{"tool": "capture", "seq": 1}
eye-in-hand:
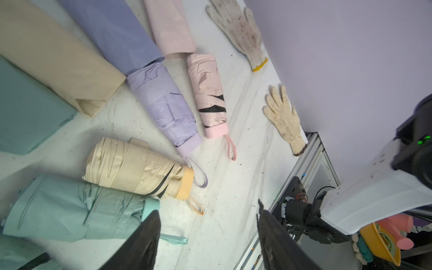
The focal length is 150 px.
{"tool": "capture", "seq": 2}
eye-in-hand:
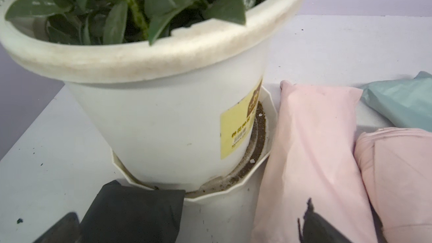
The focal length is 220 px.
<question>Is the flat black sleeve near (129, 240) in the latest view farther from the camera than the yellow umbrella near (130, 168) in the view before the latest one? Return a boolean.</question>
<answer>false</answer>
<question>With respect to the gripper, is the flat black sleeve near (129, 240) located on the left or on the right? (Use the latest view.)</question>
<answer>left</answer>
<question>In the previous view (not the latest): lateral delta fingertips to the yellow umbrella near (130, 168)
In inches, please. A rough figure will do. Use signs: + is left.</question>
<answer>4</answer>
